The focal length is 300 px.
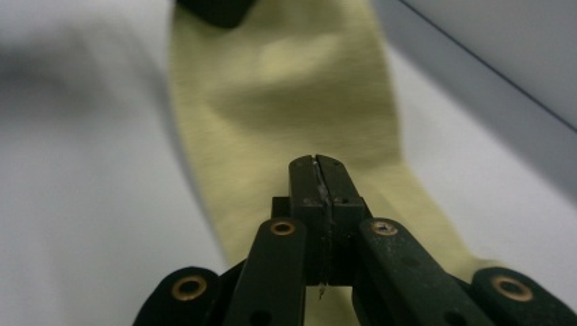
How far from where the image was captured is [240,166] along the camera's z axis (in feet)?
0.35

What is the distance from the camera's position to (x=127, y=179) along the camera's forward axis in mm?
128

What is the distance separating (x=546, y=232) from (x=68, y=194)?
191 mm

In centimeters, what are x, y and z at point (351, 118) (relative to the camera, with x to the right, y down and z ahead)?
(2.4, -1.7, 11.2)

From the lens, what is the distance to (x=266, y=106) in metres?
0.11

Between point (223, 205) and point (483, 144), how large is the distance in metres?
0.11

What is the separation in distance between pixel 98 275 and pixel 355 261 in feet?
0.32

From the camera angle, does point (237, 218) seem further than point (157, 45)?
No

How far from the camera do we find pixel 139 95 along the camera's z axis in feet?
0.49

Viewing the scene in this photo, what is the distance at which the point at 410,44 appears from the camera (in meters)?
0.16

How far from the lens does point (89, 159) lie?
0.13 meters

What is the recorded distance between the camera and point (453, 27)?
150mm

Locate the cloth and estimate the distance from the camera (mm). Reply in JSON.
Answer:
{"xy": [286, 102], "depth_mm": 107}

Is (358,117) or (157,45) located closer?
(358,117)

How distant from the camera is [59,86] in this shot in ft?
0.51

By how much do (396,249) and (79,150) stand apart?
14.2 cm

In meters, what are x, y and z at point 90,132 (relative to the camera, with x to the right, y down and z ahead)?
(-0.094, -0.014, 0.140)

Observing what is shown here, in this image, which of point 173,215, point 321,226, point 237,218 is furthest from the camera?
point 173,215
